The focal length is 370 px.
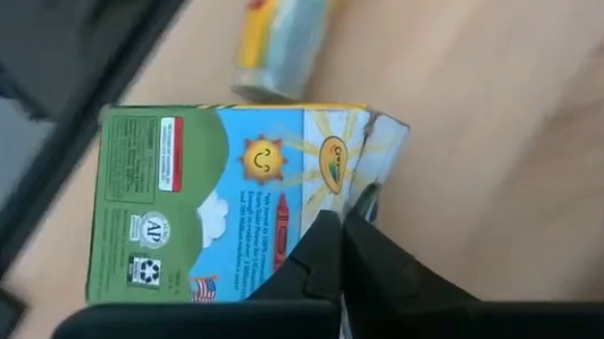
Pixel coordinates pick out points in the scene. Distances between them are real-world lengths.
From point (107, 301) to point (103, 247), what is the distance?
19 mm

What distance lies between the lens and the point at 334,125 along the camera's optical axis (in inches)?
4.64

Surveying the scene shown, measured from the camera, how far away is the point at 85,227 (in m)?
0.167

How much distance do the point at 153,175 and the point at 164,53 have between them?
0.064m

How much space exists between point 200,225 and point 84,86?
9.6 centimetres

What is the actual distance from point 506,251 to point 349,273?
8.9 cm

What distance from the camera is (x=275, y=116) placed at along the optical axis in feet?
0.404

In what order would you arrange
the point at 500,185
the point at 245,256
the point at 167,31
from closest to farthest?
the point at 245,256 → the point at 500,185 → the point at 167,31

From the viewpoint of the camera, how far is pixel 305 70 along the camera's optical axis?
13.4 cm

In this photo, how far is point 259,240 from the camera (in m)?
0.122

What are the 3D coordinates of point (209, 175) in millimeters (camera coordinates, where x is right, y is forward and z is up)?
(-32, 127, -2)

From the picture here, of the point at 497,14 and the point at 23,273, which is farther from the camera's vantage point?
the point at 23,273

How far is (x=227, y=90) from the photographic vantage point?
160 mm

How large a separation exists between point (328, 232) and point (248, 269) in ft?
0.152

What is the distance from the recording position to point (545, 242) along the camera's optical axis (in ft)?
0.458

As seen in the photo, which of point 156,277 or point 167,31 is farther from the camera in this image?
point 167,31

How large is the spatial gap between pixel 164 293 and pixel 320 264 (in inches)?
3.13

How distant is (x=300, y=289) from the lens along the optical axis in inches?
2.41

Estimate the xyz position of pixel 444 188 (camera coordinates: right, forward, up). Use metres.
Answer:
(0.057, 0.146, -0.008)

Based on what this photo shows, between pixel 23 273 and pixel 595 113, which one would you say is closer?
pixel 595 113

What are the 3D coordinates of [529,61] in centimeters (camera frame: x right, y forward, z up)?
(9.1, 14.3, 4.3)

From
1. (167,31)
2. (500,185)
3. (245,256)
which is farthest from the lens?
(167,31)

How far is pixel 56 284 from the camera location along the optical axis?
0.168 metres
